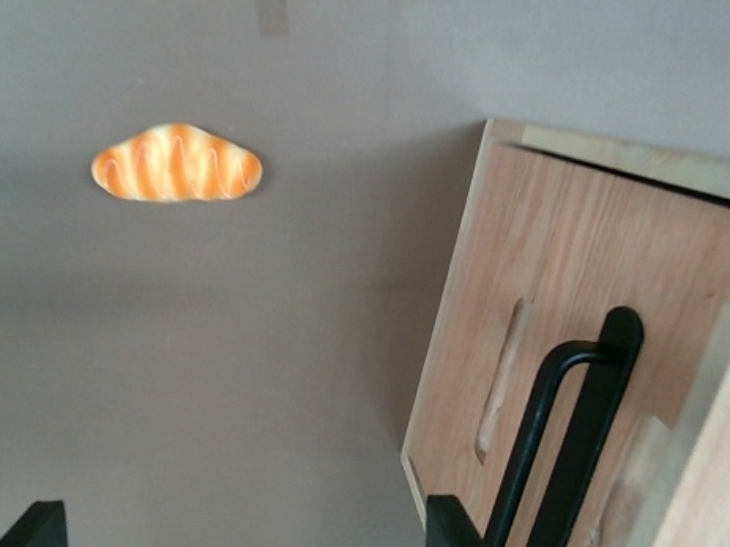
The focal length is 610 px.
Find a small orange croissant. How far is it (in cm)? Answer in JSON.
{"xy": [177, 166], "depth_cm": 48.4}
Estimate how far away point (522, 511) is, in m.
0.370
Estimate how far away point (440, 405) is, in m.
0.527
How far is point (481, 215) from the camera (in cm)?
50.3
